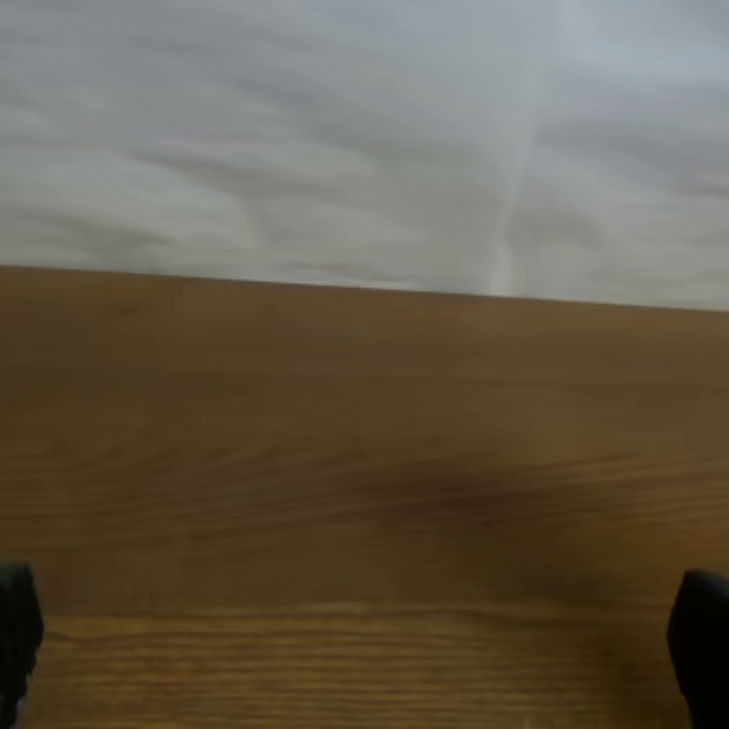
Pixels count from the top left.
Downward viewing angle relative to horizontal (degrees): 29°
